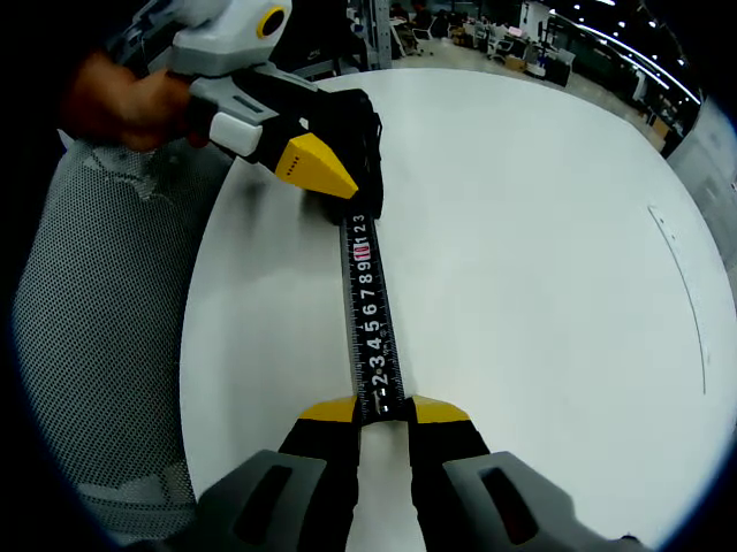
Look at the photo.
- What's the length of the vector from the case seen at <347, 128> to the blade seen at <365, 312>?
(A) 40 mm
(B) 68 mm
(C) 23 mm
(D) 115 mm
- D
- Depth reading at the blade seen at <365, 312>?
(A) 133 mm
(B) 64 mm
- A
- In this photo, does the spot at <233, 271> lie less than 120 mm from the point the shot was taken from?
(A) No
(B) Yes
- A
- Checking: how far is the spot at <348, 298> from the spot at <176, 361>?
(A) 348 mm
(B) 82 mm
(C) 169 mm
(D) 717 mm
- C
- Measure the spot at <233, 271> to the spot at <433, 108>, straight line.
(A) 661 mm
(B) 316 mm
- B
- Order the spot at <433, 108> and the case seen at <347, 128> by distance to the camera: which is closest?
(A) the spot at <433, 108>
(B) the case seen at <347, 128>
- B
